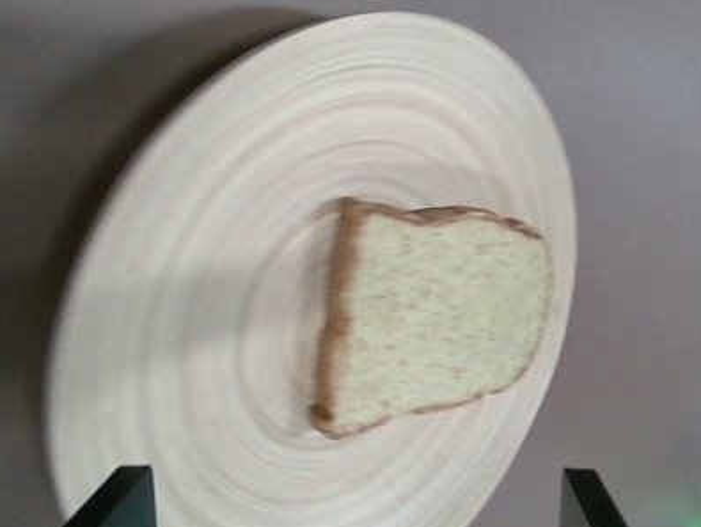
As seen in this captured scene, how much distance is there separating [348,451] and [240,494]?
2.70 inches

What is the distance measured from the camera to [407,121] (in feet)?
1.062

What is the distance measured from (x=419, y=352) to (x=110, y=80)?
7.75 inches

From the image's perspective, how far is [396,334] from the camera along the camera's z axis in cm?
34.8

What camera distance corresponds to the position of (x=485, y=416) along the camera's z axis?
42.1 cm

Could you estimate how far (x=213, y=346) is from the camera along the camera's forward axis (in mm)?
297

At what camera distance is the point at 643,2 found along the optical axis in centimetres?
47.3

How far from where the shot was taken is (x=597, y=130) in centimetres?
47.6

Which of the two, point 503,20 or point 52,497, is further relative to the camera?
point 503,20

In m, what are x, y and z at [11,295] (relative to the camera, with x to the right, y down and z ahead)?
(-0.121, 0.011, 0.255)

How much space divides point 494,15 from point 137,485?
326 millimetres

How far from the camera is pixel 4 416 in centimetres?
26.5

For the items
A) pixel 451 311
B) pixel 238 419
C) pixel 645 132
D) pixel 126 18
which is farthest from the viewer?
pixel 645 132

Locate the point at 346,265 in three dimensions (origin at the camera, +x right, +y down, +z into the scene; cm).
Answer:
(-0.1, 0.1, 32.4)

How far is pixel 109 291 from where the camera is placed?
0.245 m

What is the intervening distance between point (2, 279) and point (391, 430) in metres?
0.217

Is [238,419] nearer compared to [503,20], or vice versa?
[238,419]

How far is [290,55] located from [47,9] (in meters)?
0.083

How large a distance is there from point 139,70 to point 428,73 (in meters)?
0.127

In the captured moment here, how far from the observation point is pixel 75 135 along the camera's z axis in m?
0.255

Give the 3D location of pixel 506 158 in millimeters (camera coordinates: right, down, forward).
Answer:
(86, -58, 372)

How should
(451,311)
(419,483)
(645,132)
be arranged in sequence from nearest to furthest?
(451,311), (419,483), (645,132)

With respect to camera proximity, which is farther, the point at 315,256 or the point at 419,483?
the point at 419,483
